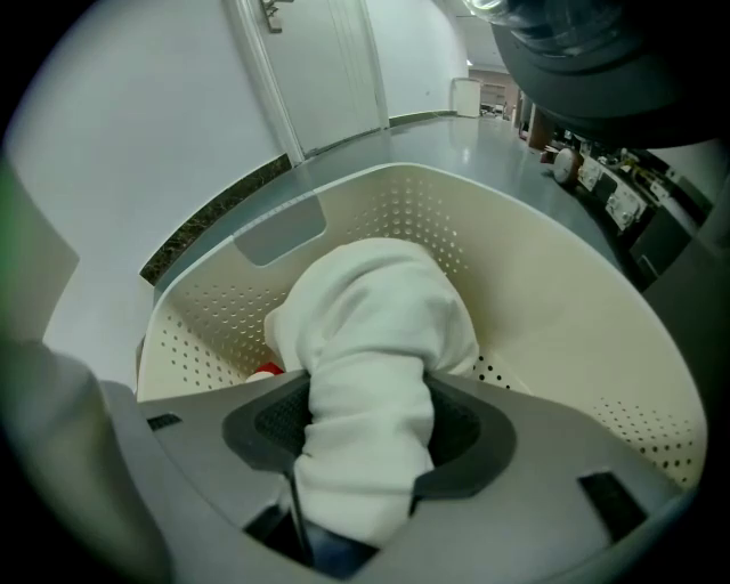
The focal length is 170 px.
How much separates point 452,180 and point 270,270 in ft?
0.535

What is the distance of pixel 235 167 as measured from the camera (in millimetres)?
590

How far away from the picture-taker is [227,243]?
11.0 cm

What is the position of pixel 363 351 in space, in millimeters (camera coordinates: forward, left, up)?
(70, 1, -27)

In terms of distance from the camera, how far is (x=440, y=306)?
84 millimetres

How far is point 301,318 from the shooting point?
0.095 metres

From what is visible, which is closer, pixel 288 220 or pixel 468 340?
pixel 468 340

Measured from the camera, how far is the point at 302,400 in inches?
2.72

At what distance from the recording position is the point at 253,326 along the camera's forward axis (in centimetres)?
15.3

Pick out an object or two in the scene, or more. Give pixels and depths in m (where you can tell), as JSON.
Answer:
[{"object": "basket", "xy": [548, 298]}, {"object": "rolled white garment", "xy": [371, 343], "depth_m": 0.070}]

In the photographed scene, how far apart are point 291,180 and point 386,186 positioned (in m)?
0.729

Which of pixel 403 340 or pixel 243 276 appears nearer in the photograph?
pixel 403 340

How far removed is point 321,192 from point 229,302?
0.125 meters

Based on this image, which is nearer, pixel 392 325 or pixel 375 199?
pixel 392 325

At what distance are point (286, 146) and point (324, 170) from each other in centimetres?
38.0

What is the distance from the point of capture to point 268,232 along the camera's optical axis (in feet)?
0.404

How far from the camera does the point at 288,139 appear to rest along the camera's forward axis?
708 mm

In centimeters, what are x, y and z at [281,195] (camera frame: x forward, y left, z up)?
(56.1, 31.9, 34.5)
